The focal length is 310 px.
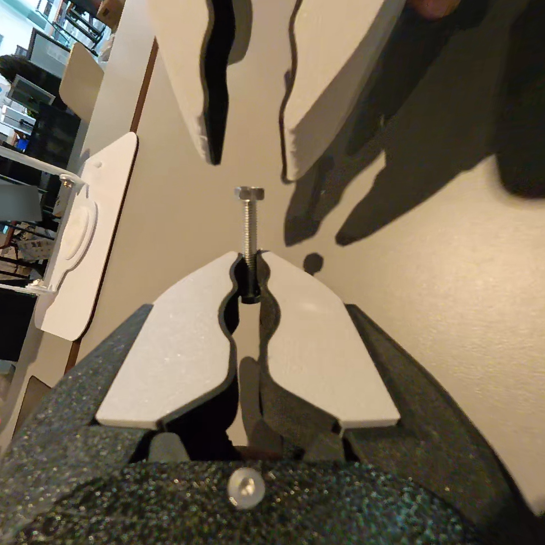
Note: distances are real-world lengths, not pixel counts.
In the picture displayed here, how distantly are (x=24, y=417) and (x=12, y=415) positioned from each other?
0.138ft

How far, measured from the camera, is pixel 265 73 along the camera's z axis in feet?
0.687

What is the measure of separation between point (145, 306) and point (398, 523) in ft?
0.263

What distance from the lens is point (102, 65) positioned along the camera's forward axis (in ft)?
6.755

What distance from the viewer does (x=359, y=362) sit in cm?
7.9

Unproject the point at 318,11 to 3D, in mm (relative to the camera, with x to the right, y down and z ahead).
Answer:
(11, -67, 82)

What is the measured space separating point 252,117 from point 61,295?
0.924 ft

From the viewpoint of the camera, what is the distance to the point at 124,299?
244 mm

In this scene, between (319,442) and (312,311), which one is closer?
(319,442)

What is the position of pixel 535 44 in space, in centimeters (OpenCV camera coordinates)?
(9.1, -7.9, 11.7)

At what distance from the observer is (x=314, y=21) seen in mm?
83

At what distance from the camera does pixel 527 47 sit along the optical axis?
0.388 feet

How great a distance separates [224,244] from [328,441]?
5.63 inches

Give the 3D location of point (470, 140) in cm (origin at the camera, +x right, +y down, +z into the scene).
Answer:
(7.2, -4.8, 12.1)

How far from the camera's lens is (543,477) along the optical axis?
85mm

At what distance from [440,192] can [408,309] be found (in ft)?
0.150

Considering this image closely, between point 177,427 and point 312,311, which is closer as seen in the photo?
point 177,427

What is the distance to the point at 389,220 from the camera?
13.0 centimetres

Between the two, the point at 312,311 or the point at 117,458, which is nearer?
the point at 117,458

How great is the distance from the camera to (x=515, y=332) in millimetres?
97
